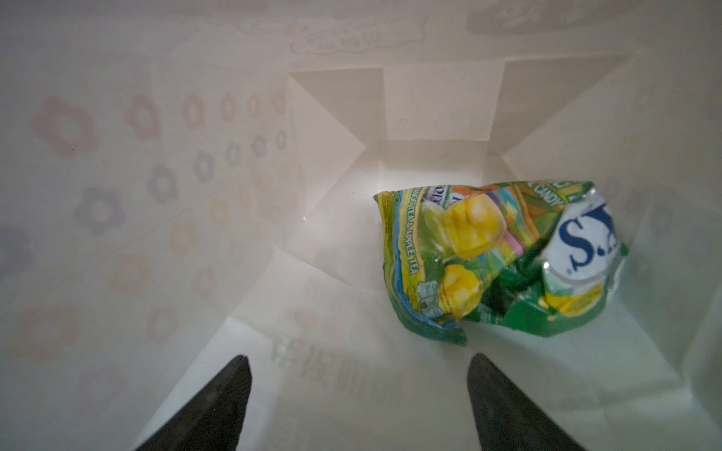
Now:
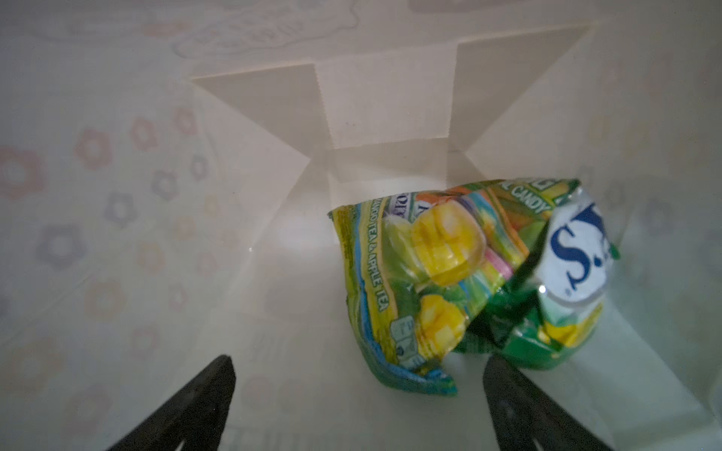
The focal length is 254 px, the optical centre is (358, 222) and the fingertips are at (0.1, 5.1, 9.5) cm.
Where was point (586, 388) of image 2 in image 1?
[583, 361]
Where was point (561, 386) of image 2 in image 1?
[560, 357]
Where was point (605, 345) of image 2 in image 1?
[606, 329]
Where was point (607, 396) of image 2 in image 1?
[602, 369]
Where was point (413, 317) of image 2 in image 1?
[438, 281]
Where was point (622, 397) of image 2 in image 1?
[615, 371]
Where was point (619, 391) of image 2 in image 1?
[614, 366]
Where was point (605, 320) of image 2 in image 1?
[610, 309]
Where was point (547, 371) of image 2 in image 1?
[547, 339]
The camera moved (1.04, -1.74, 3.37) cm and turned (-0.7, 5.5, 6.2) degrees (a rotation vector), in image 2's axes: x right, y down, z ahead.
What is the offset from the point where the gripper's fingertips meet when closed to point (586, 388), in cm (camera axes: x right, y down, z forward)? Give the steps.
Match in image 1: (583, 361)
Lens distortion: small
Without the rotation = (583, 361) rotated by (0.7, -5.5, -6.2) degrees = (554, 325)
Parallax in y = 325 - 388 = -63 px
Pixels from centre = 325 - 222 = 103 px
Depth = (focal length * move down - pixels from centre * move ahead) / parallax = (254 * (-1.74) - 103 * 3.37) / (-63) = (-441.96 - 347.11) / (-63) = -789.07 / (-63) = 12.5 cm
Right of the camera: about 11.3 cm
Down from the camera: about 7.7 cm
From the fingertips = (right, down, depth) - fingertips = (11.3, 7.7, 12.5) - (0.1, 5.1, 9.5) = (11.2, 2.6, 3.0) cm
Would the fingertips close on that exact spot? no
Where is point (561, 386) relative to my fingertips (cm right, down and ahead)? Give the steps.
Match in image 1: (560, 357)
Lens distortion: small
Without the rotation = (560, 357) rotated by (0.7, -5.5, -6.2) degrees = (534, 324)
Parallax in y = 324 - 386 = -62 px
Pixels from centre = 324 - 222 = 102 px
Depth = (focal length * move down - pixels from centre * move ahead) / parallax = (254 * (-1.74) - 102 * 3.37) / (-62) = (-441.96 - 343.74) / (-62) = -785.7 / (-62) = 12.7 cm
Right of the camera: about 10.2 cm
Down from the camera: about 7.7 cm
From the fingertips = (right, down, depth) - fingertips = (10.2, 7.7, 12.7) - (0.1, 5.1, 9.5) = (10.1, 2.6, 3.2) cm
Would the fingertips close on that exact spot? no
